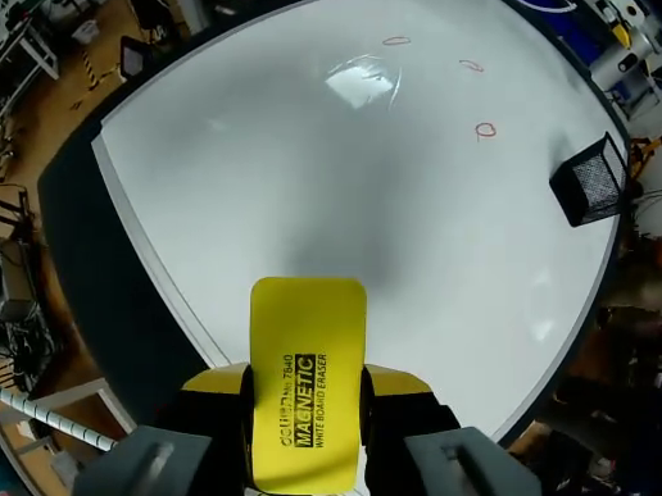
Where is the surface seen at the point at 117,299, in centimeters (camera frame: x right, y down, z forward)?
(-20.2, 4.9, 19.6)

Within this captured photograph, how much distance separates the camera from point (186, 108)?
23.2cm

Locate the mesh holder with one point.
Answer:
[592, 181]

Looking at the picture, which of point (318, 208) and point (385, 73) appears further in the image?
point (385, 73)

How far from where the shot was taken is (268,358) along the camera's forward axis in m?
0.094

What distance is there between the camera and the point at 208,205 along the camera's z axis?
0.216 metres

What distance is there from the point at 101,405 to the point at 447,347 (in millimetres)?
1369

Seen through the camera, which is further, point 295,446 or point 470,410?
point 470,410

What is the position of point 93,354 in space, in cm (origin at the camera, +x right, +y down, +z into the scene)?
(-24.6, 11.3, 18.3)

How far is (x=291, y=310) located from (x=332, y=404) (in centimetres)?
4.1

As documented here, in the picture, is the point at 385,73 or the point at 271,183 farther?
the point at 385,73

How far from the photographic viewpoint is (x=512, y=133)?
10.06 inches

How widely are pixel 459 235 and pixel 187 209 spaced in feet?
0.805

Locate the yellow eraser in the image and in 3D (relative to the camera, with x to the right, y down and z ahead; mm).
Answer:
[308, 346], at (-8, 37, 97)

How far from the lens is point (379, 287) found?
0.214 metres

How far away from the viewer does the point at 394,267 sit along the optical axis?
218mm

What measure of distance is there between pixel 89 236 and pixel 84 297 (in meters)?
0.067

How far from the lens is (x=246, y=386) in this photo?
84 mm

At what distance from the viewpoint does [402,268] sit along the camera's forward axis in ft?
0.716
